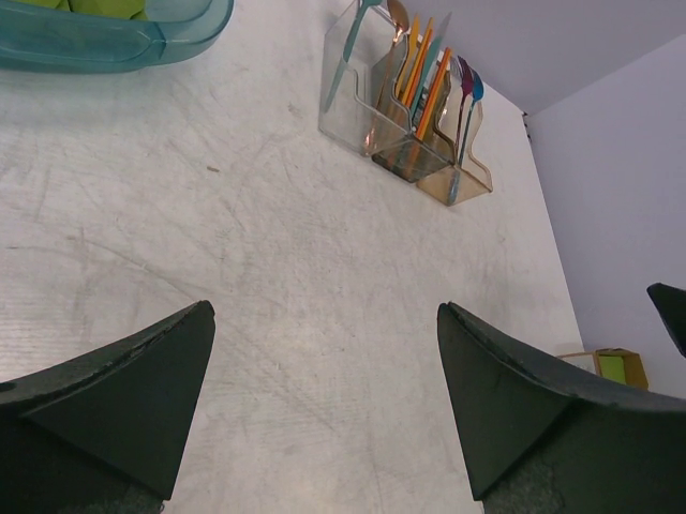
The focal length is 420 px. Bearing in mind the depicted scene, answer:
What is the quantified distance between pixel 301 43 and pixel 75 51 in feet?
0.96

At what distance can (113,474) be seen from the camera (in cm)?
8.5

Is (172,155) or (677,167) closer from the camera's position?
(172,155)

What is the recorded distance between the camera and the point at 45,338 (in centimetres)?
24.1

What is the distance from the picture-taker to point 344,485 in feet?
1.14

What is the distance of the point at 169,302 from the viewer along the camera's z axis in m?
0.29

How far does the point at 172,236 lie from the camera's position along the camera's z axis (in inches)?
12.20

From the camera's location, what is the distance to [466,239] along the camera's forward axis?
59.4 cm

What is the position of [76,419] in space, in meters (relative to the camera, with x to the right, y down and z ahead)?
(-0.046, 0.028, 0.073)

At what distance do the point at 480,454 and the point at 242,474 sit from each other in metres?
0.24

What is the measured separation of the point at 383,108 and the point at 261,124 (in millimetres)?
164

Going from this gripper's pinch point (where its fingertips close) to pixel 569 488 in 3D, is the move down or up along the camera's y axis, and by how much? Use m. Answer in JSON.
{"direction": "down", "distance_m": 0.019}

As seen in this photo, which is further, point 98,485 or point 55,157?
point 55,157

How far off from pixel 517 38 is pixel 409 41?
33.9 centimetres

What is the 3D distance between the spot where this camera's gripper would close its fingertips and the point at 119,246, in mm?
199

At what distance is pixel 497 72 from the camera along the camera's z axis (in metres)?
0.81

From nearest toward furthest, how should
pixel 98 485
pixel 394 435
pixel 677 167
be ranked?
pixel 98 485, pixel 394 435, pixel 677 167

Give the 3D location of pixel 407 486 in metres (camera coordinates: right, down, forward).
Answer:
(0.063, 0.211, 0.392)

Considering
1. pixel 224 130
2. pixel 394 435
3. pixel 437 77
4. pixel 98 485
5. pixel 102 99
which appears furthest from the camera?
pixel 437 77

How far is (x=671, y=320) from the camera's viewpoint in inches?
15.46

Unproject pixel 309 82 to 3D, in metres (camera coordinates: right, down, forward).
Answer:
(-0.035, -0.197, 0.462)

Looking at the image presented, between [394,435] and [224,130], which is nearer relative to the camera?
[224,130]

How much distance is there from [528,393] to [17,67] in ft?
1.14

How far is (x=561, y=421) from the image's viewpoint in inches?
2.58

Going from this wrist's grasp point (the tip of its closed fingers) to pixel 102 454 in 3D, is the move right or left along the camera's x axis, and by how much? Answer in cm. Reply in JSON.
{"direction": "left", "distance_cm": 4.1}

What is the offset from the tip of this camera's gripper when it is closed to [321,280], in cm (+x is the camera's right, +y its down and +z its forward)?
(-1.3, 0.0, 24.4)

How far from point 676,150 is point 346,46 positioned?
2.174 feet
